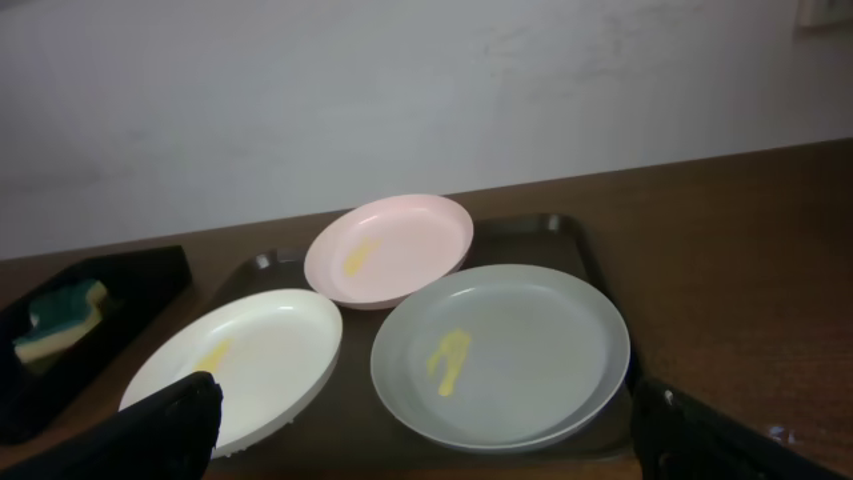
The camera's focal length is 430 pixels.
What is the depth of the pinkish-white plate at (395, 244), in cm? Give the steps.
Physical span ≈ 18.5 cm
Edge pixels: (316, 291), (460, 207)
Apparent span = √((460 - 316)² + (291 - 207)²) = 167 px
Depth = focal length · physical span / apparent span = 430 · 18.5 / 167 = 47.6 cm
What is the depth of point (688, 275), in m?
0.369
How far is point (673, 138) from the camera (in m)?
0.558
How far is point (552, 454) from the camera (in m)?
0.254
